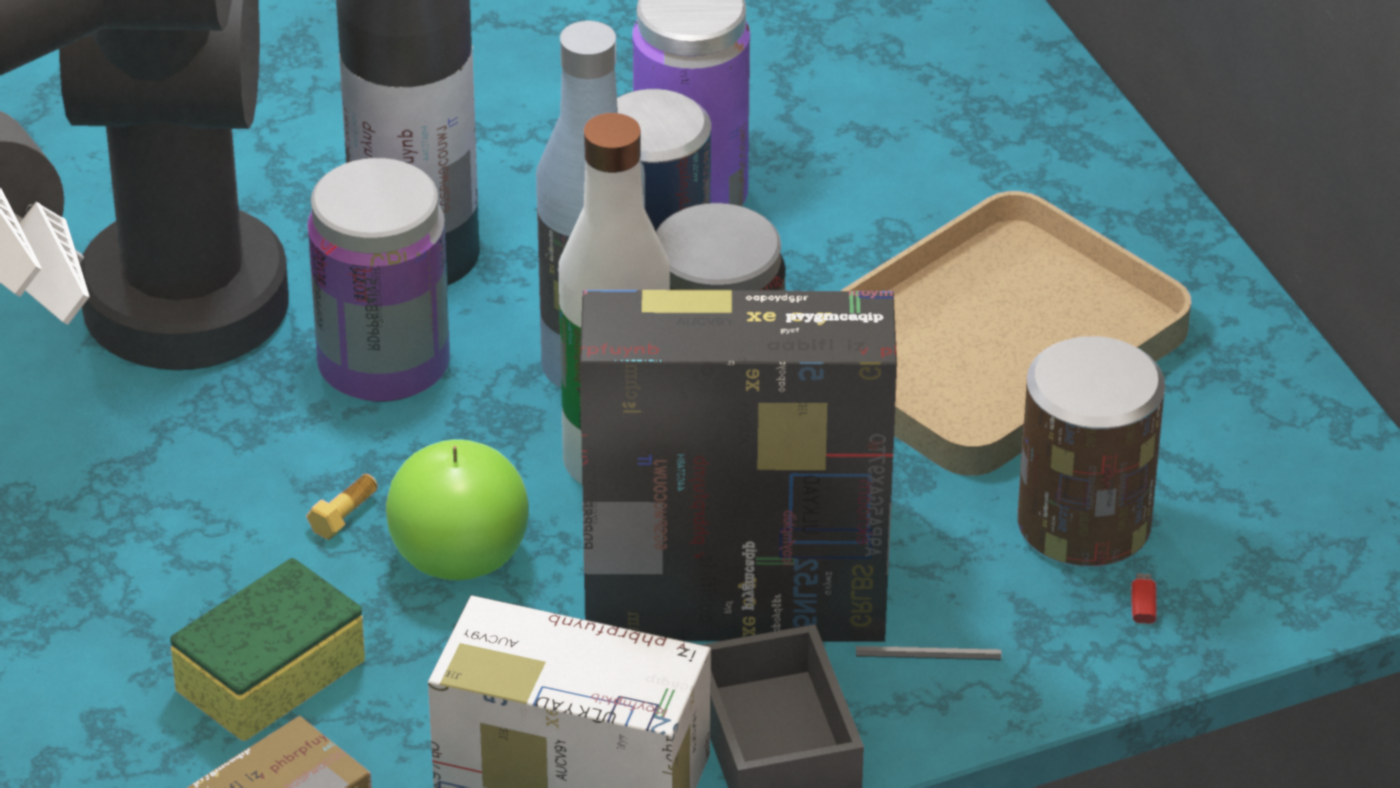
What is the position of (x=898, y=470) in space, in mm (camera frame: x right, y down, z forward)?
(111, 43, 2476)

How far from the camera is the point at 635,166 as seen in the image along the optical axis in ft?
7.67

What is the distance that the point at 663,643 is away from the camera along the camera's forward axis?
2.26m

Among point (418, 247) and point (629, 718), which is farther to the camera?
point (418, 247)

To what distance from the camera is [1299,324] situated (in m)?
2.57

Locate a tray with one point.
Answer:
[1004, 316]

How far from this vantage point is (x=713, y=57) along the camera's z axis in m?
2.56

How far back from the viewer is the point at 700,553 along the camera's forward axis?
232.8 centimetres

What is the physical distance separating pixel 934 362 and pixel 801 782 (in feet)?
1.17

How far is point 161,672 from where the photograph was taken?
235.3 centimetres

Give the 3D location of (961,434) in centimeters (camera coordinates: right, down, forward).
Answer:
(14.8, 2.3, 249.4)

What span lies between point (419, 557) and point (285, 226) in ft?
1.11

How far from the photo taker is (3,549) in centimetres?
242.5

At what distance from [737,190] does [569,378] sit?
0.25 m

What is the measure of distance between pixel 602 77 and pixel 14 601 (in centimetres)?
42.6

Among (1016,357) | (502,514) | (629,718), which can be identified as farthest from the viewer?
(1016,357)

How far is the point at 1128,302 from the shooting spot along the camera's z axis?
258.2 cm

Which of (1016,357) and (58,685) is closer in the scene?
(58,685)
